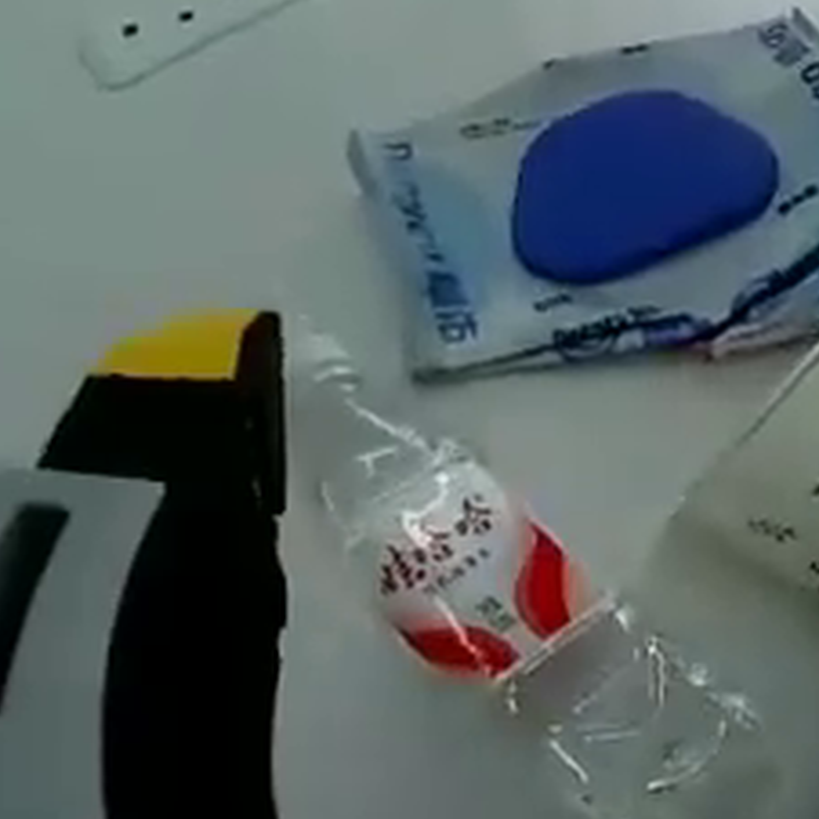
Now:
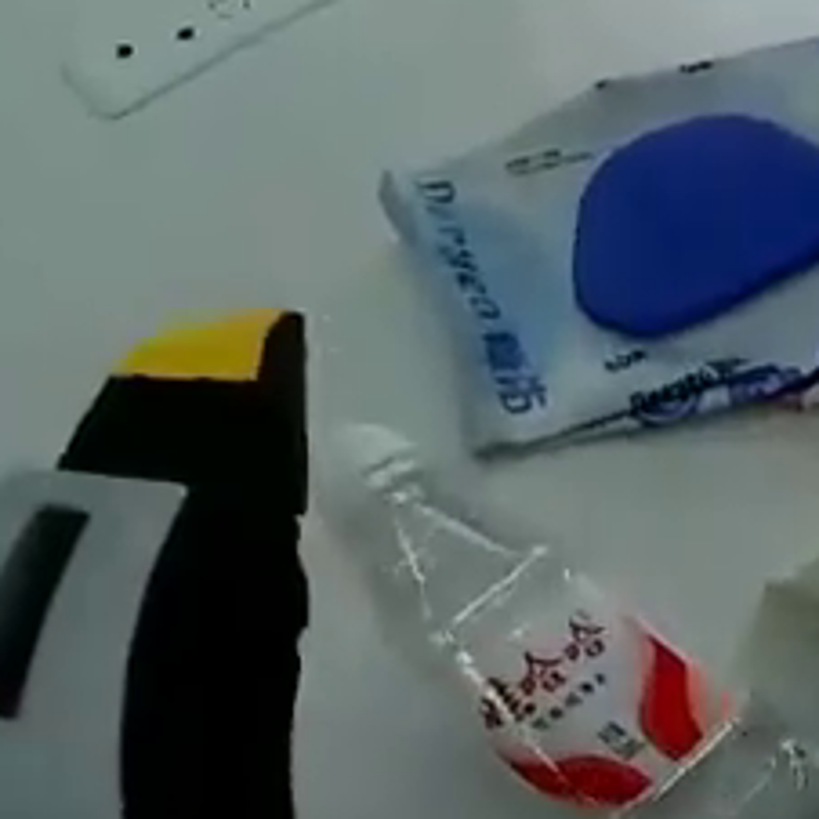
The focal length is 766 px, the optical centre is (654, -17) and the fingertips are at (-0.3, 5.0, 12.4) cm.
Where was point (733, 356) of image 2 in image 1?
[649, 304]
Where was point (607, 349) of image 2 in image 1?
[536, 292]
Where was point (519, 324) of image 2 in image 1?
[460, 267]
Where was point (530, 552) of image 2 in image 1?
[441, 447]
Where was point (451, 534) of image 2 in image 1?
[371, 425]
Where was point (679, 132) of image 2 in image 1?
[614, 105]
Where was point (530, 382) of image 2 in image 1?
[466, 317]
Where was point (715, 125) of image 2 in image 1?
[648, 100]
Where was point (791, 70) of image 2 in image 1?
[724, 55]
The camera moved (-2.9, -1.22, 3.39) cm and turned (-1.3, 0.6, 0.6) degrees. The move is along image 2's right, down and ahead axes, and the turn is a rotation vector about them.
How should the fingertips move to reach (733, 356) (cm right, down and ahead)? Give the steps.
In image 1: (649, 304)
Lens distortion: too large to triangulate
Estimated depth ≈ 22.9 cm
Right of the camera ≈ 2.6 cm
Down from the camera ≈ 12.2 cm
From the fingertips = (right, down, depth) - fingertips = (2.6, 12.2, 22.9) - (-0.3, 5.0, 12.4) = (2.9, 7.2, 10.5) cm
Between the fingers? no
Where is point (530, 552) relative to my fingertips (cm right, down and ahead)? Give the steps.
In image 1: (441, 447)
Lens distortion: too large to triangulate
Estimated depth ≈ 13.6 cm
Right of the camera ≈ -2.8 cm
Down from the camera ≈ 12.9 cm
From the fingertips = (right, down, depth) - fingertips = (-2.8, 12.9, 13.6) - (-0.3, 5.0, 12.4) = (-2.5, 7.9, 1.2) cm
Between the fingers? no
